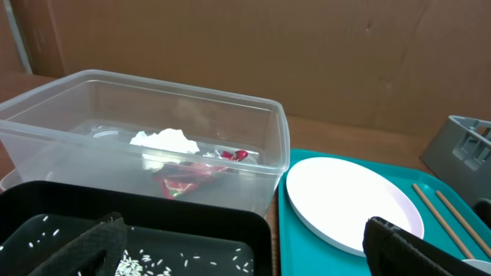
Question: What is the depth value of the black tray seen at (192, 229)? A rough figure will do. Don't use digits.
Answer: eleven inches

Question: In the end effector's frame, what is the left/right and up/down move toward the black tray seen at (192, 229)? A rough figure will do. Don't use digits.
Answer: two inches left and six inches down

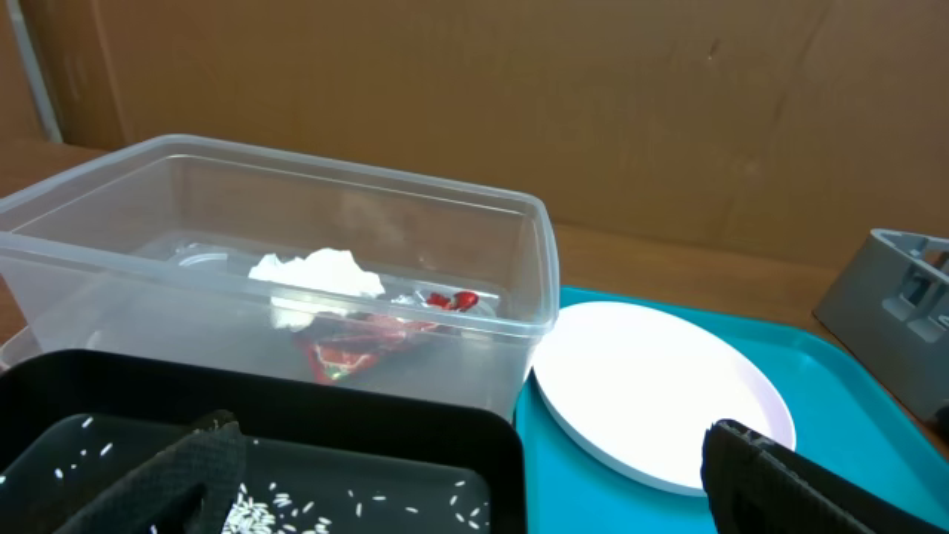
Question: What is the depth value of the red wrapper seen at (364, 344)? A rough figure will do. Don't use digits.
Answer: ten inches

